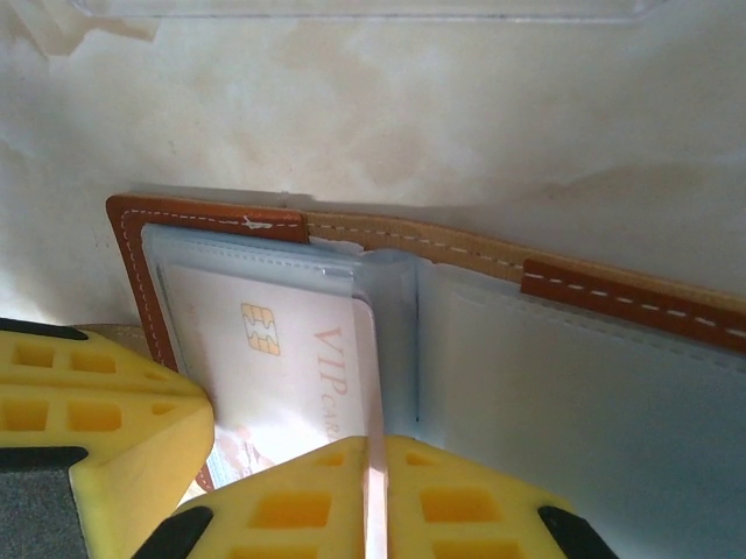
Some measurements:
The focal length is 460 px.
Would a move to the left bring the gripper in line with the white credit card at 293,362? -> Yep
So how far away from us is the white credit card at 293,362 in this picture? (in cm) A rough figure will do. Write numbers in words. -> Ten centimetres
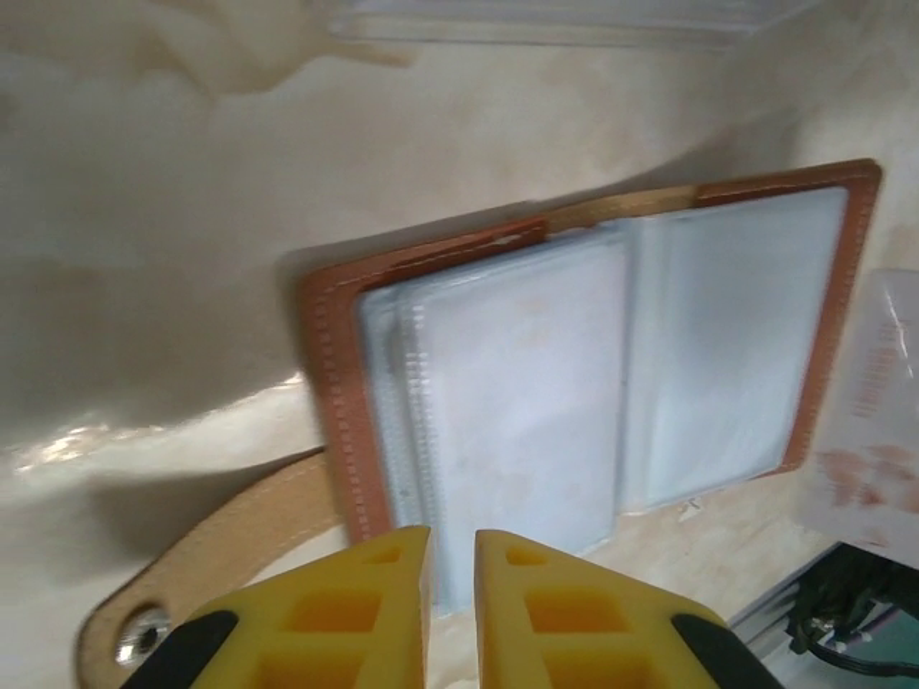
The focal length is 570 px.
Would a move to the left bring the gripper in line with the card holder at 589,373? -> Nope
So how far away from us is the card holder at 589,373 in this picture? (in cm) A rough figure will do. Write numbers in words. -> Fourteen centimetres
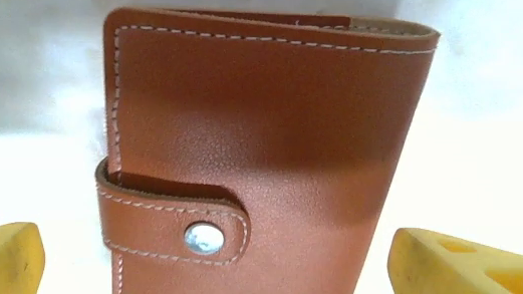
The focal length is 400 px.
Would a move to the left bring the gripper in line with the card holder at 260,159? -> Nope
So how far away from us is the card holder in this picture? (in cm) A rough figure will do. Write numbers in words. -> Nine centimetres
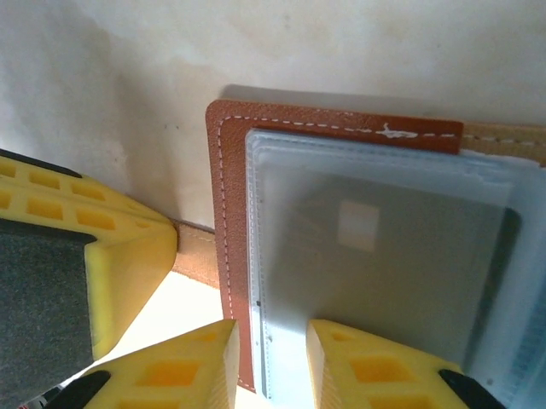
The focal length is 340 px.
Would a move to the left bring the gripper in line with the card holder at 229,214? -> Yep
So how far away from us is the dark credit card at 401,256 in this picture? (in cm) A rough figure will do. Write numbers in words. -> Seven centimetres
